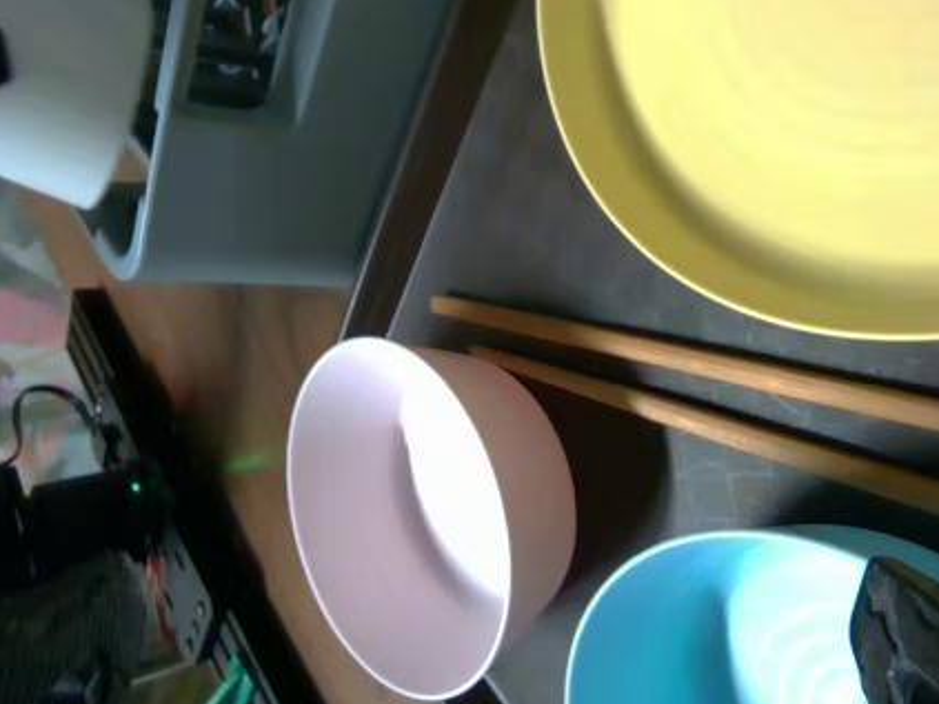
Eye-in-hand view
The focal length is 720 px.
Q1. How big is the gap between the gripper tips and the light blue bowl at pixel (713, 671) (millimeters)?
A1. 137 millimeters

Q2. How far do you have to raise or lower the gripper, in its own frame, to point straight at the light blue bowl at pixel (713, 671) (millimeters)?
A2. down: 95 millimeters

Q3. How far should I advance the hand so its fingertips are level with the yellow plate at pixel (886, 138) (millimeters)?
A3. 96 millimeters

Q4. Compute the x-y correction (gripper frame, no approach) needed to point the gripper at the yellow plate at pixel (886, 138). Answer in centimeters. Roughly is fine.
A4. right: 9 centimeters, up: 5 centimeters

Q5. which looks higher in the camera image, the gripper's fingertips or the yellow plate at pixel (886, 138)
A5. the yellow plate at pixel (886, 138)

